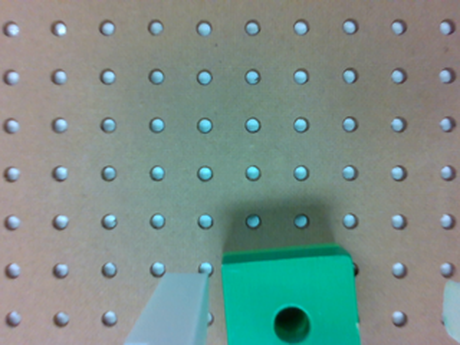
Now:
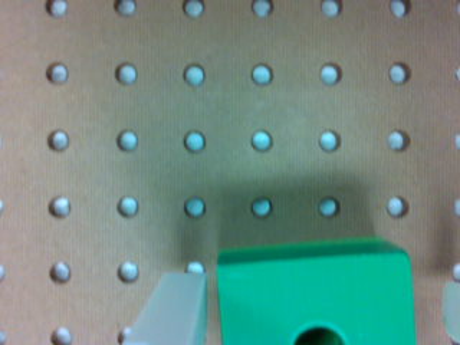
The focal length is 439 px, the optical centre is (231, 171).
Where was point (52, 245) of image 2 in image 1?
[103, 248]
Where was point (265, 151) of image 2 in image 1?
[255, 180]
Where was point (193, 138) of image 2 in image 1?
[204, 171]
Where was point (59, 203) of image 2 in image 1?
[109, 219]
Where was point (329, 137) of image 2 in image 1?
[301, 170]
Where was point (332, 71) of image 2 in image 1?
[302, 122]
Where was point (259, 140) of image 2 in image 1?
[251, 172]
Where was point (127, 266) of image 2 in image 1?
[156, 265]
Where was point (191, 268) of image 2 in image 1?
[203, 266]
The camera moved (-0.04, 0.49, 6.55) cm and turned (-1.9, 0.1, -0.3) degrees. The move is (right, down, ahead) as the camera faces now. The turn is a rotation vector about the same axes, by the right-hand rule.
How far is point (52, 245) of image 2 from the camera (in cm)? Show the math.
Same point in image 1: (103, 248)
Lens distortion: small
Without the rotation = (103, 248) rotated by (1.9, -0.1, 0.3) degrees = (102, 232)
Disparity in x = 102 - 52 = 50 px
Pixels from centre = 102 - 231 = -129 px
Depth = (focal length × move right - pixels from centre × move ahead) / disparity = (439 × (-0.04) - (-129) × 6.55) / 50 = (-17.56 - (-844.95)) / 50 = 827.39 / 50 = 16.5 cm
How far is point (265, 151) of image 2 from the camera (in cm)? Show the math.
Same point in image 1: (255, 180)
Lens distortion: small
Without the rotation = (255, 180) rotated by (1.9, -0.1, 0.3) degrees = (254, 166)
Disparity in y = 166 - 151 = 15 px
Pixels from centre = 166 - 171 = -5 px
Depth = (focal length × move down - pixels from centre × move ahead) / disparity = (439 × 0.49 - (-5) × 6.55) / 15 = (215.11 - (-32.75)) / 15 = 247.86 / 15 = 16.5 cm
